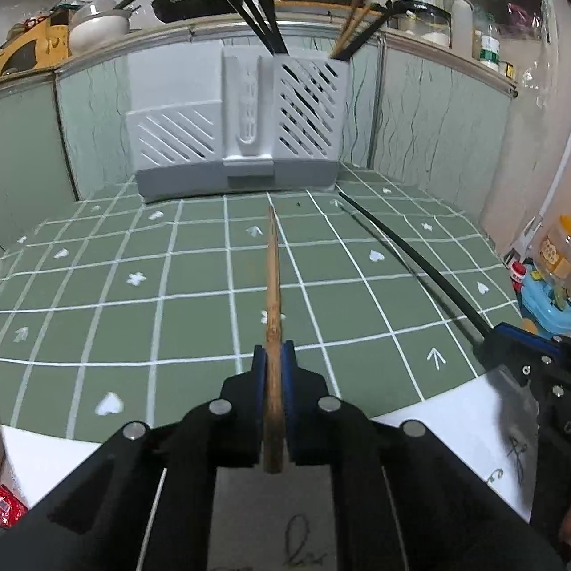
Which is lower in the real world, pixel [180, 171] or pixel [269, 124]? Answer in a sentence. Pixel [180, 171] is lower.
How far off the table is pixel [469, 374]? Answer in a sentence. It's 0.000 metres up.
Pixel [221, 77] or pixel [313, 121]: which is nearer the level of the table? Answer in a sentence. Pixel [313, 121] is lower.
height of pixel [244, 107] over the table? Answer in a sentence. Its height is 0.098 metres.
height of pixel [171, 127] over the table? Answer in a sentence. Its height is 0.083 metres.
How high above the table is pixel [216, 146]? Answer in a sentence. Its height is 0.056 metres.
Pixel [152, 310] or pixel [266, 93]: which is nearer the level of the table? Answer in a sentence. Pixel [152, 310] is lower.
